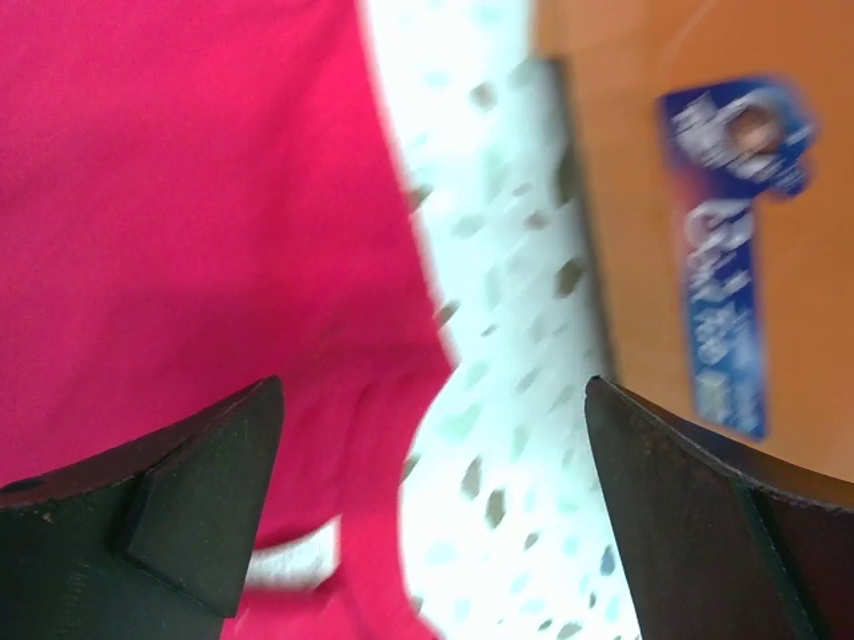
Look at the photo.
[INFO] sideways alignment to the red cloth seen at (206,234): left 6.8 cm
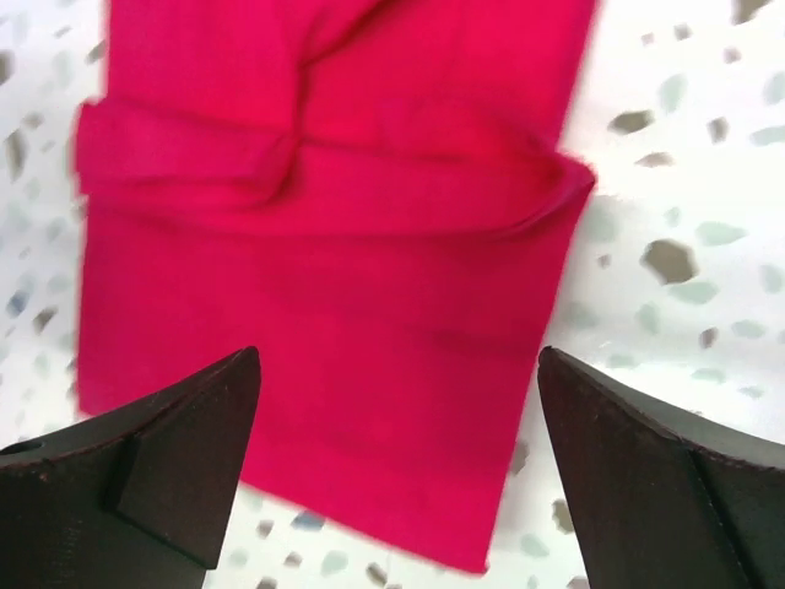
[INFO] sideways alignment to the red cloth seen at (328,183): left 3.2 cm
